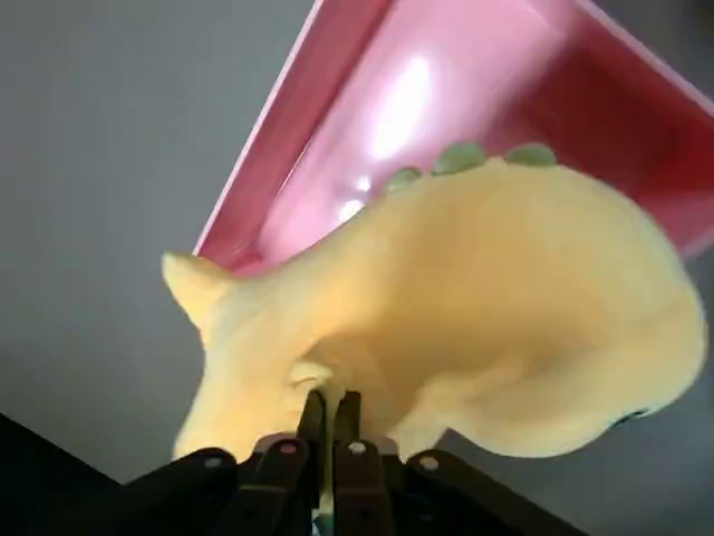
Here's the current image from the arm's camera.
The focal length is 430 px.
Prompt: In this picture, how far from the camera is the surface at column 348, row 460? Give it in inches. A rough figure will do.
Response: 4 in

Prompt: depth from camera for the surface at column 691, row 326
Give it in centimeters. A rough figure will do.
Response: 12 cm

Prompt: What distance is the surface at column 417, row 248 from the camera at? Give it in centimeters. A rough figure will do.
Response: 15 cm

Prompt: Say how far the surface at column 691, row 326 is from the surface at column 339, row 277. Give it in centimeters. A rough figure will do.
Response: 11 cm

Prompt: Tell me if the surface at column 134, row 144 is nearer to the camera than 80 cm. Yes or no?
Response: Yes

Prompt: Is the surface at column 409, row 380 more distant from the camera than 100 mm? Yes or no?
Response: Yes

